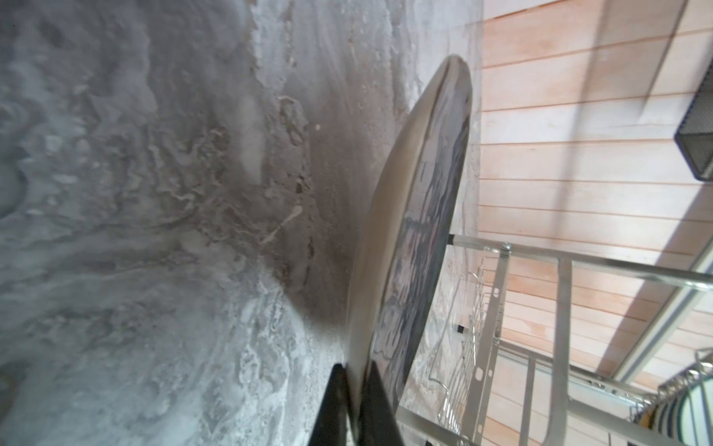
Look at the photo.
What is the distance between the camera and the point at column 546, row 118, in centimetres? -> 47.2 centimetres or so.
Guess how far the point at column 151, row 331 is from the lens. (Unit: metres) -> Close to 0.087 metres.
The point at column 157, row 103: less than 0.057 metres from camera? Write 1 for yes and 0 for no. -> 0
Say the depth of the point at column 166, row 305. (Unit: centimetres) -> Approximately 9.0 centimetres.
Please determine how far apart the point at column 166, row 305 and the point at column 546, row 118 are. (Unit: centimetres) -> My estimate is 59.2 centimetres.
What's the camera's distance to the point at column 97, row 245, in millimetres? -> Around 73 millimetres.
